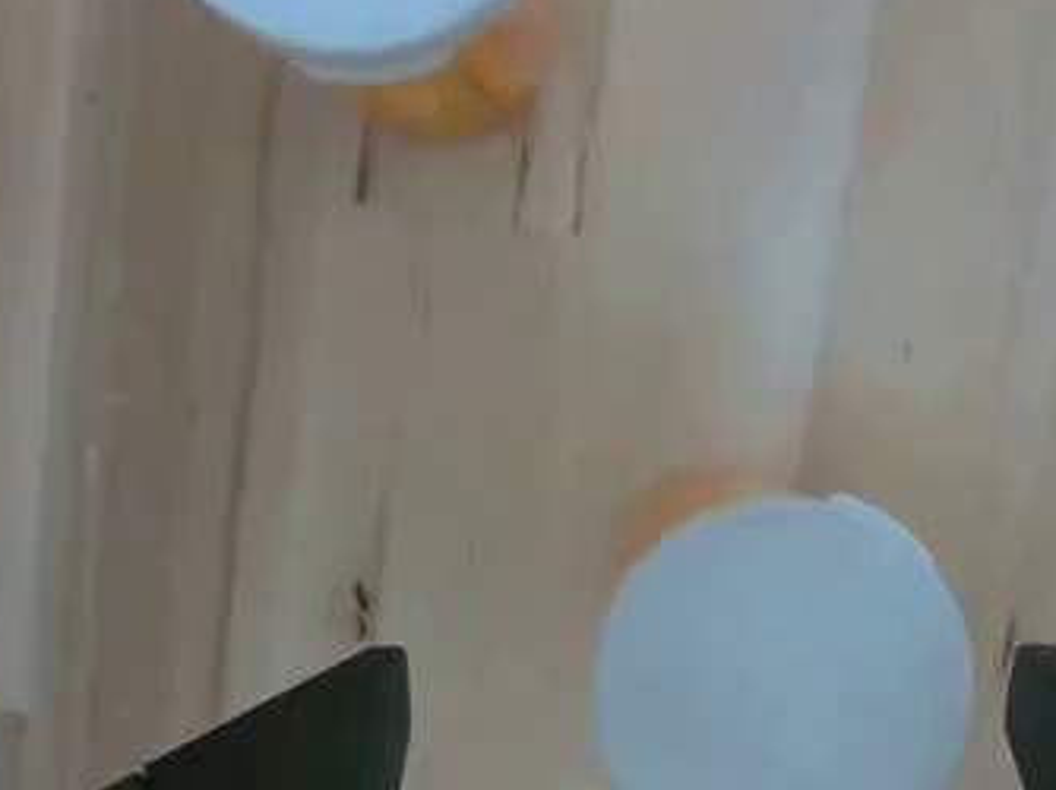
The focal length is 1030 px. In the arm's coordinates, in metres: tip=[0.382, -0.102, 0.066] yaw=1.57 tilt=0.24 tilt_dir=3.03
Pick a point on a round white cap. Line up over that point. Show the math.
Round white cap: pixel (782, 655)
Where the gripper would land: (700, 660)
Gap right in the picture: about 0.010 m
Gap up in the picture: about 0.001 m
Picture right, in the arm's axes = (cos(yaw), sin(yaw)) = (cos(1.57), sin(1.57)) = (0.001, 1.000)
Picture up, in the arm's axes = (-sin(yaw), cos(yaw)) = (-1.000, 0.001)
Move = gap right * picture right + gap up * picture up = 0.010 * (0.001, 1.000) + 0.001 * (-1.000, 0.001) = (-0.001, 0.010) m
Target = tip + move = (0.382, -0.102) + (-0.001, 0.010) = (0.381, -0.092) m
Distance to move = sqrt((-0.001)^2 + 0.010^2) = 0.010 m
Lined up to begin with (within 0.02 m)? 0.010 < 0.02, so yes
